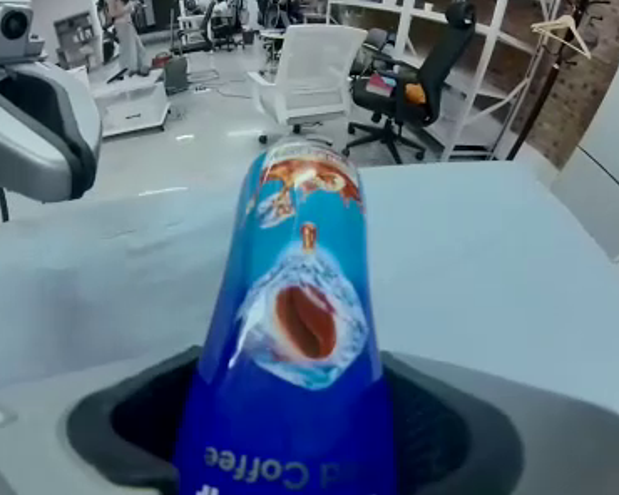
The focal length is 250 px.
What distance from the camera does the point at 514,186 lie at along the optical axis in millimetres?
309

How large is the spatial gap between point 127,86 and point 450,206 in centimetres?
240.2

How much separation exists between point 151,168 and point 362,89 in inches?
61.72

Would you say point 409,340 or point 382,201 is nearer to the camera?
point 409,340

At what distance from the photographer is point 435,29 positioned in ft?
6.355

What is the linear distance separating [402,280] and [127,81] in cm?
258.0

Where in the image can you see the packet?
(295,336)

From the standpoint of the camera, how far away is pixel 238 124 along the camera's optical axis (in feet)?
6.566

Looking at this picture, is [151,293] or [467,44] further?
[467,44]

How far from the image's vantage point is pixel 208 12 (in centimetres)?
232.8

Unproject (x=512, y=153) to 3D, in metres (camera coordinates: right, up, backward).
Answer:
(1.449, 0.635, -1.456)

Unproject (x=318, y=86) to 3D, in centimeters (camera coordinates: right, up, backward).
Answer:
(6.3, 91.2, -126.6)

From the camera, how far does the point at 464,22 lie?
1.047m

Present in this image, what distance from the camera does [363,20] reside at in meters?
2.442

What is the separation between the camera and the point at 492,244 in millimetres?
235

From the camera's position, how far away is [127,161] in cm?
155.9

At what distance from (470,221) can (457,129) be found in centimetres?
181.2

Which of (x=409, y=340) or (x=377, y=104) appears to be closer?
(x=409, y=340)
